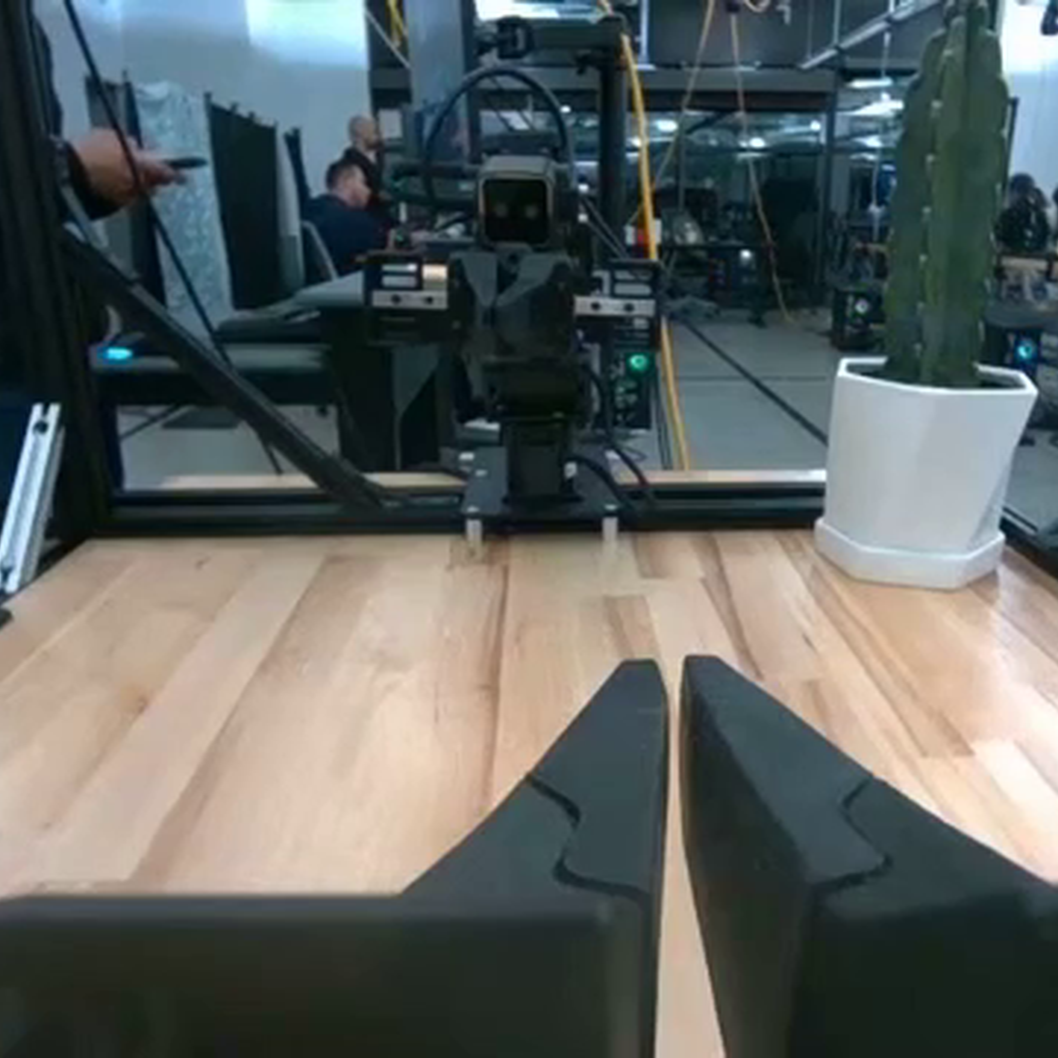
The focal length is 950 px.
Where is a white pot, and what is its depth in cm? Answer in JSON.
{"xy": [921, 451], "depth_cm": 62.3}
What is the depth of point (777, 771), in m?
0.076
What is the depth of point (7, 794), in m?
0.425
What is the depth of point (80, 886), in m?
0.368
